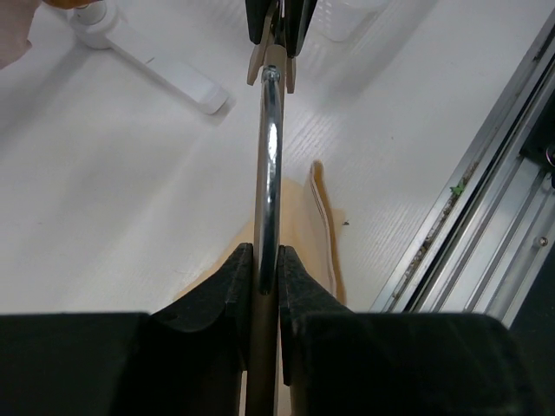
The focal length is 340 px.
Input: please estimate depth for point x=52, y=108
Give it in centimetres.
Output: 38.2 centimetres, roughly.
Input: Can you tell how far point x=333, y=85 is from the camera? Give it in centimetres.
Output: Maybe 39.7 centimetres.
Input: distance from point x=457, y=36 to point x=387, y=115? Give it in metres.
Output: I get 0.143 metres.
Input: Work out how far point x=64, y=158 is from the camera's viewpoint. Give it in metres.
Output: Its depth is about 0.372 metres.
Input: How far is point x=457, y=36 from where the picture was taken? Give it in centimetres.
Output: The depth is 41.4 centimetres.
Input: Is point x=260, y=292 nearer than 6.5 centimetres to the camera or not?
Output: No.
